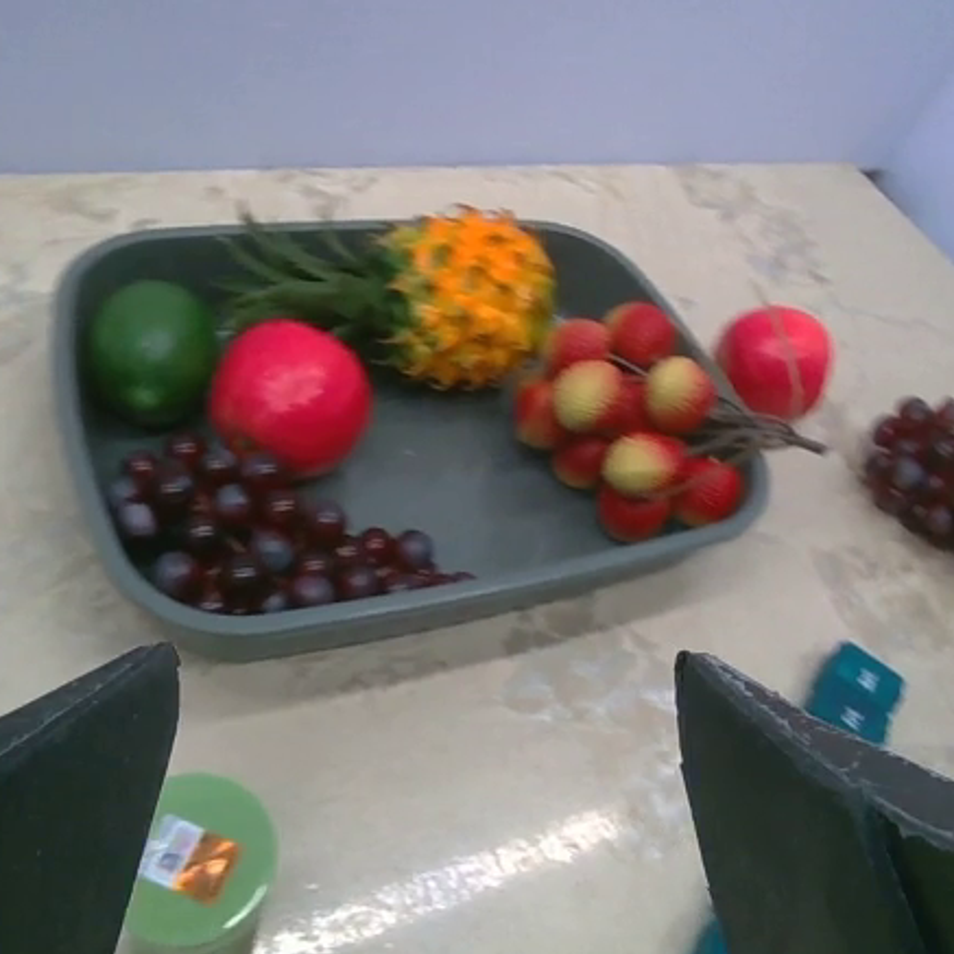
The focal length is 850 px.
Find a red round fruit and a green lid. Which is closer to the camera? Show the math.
Red round fruit: pixel (287, 394), depth ≈ 40.1 cm
Green lid: pixel (201, 880), depth ≈ 23.9 cm
Compare the depths: 23.9 < 40.1
Closer to the camera: green lid
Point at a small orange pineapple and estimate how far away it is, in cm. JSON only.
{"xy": [457, 297], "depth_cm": 45.4}
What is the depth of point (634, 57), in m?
0.673
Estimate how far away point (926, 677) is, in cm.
49.2
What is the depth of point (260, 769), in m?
0.368
